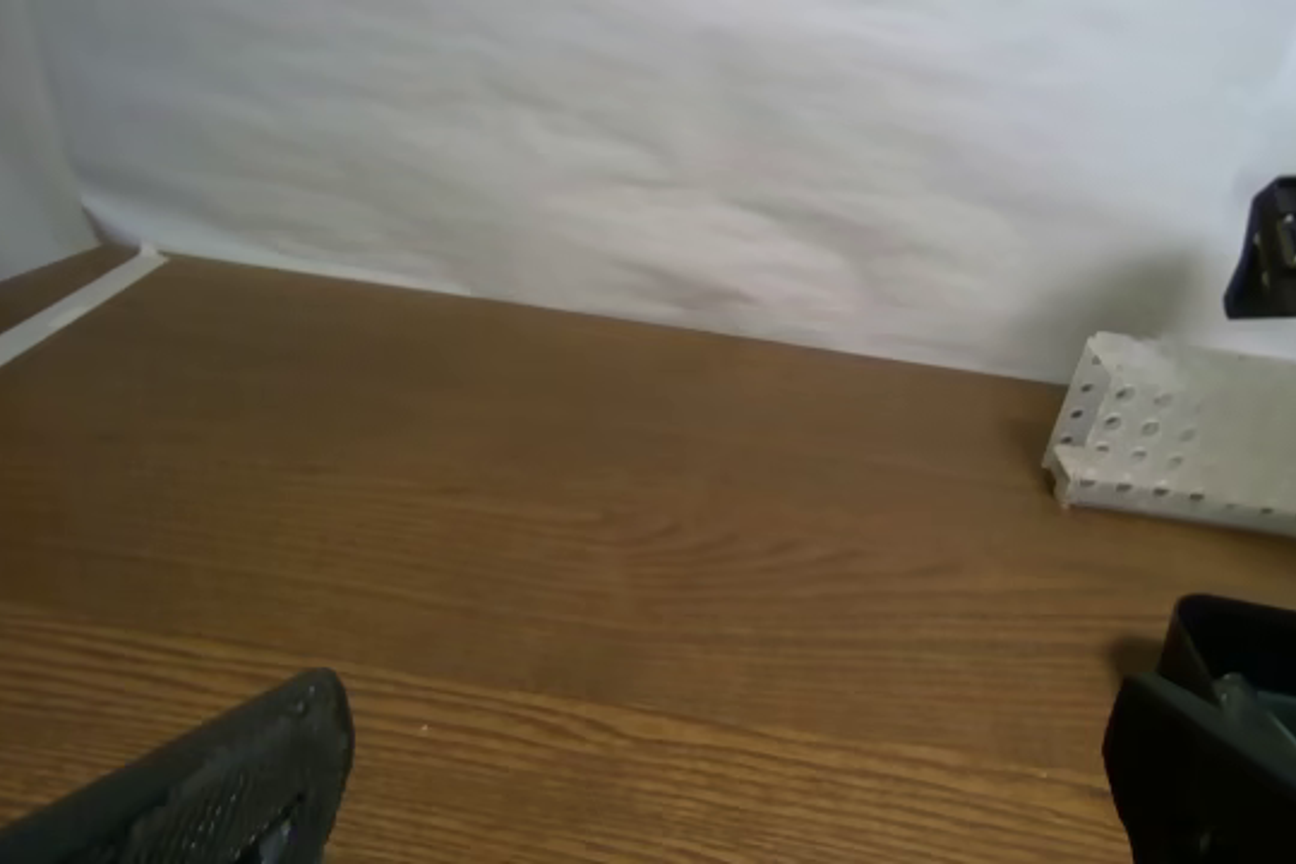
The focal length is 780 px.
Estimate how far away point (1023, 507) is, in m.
0.467
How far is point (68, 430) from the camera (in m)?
0.422
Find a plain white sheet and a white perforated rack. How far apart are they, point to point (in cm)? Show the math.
Plain white sheet: pixel (934, 181), depth ≈ 56.9 cm
White perforated rack: pixel (1206, 435), depth ≈ 44.9 cm
Difference in the image plane ≈ 22.5 cm
Depth difference = 56.9 − 44.9 = 12.0 cm
Straight-line distance = √(difference in the image plane² + depth difference²) = √(22.5² + 12.0²) = 25.5 cm
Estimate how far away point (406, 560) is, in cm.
36.6
